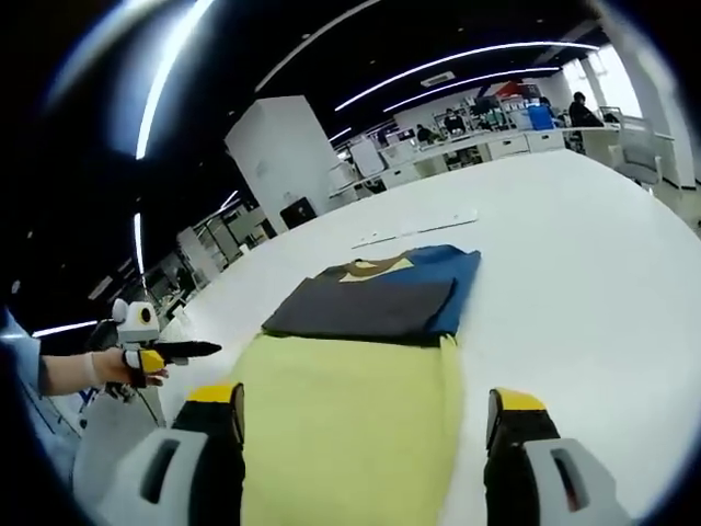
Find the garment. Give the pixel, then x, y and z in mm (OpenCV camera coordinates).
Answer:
[372,298], at (14, 26, 305)

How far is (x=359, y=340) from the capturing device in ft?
0.843

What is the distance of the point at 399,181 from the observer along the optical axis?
211.4 centimetres

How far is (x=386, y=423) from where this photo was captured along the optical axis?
0.503ft

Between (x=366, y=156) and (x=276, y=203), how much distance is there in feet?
4.550

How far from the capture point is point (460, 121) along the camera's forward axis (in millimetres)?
3842

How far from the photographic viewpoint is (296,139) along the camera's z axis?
2526 mm

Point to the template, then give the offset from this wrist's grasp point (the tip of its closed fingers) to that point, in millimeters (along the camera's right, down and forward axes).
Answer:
(351, 406), offset (-21, 57, 54)

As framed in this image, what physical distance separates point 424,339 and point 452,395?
2.79 inches

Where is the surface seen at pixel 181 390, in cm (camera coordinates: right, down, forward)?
(-37.6, 23.2, 32.7)

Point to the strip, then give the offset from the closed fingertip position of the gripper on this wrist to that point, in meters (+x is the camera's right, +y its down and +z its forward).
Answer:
[416,229], offset (0.100, -0.156, 0.328)

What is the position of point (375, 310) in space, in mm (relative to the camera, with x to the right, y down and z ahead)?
(16, 39, 280)

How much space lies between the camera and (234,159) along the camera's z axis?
8.882ft

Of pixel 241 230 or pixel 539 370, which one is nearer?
pixel 539 370

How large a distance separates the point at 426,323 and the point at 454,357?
0.049 m

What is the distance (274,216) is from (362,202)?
2302 millimetres

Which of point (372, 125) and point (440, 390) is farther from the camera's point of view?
point (372, 125)

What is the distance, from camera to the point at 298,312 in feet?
1.183

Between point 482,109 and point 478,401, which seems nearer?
point 478,401

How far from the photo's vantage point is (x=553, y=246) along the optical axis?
21.8cm
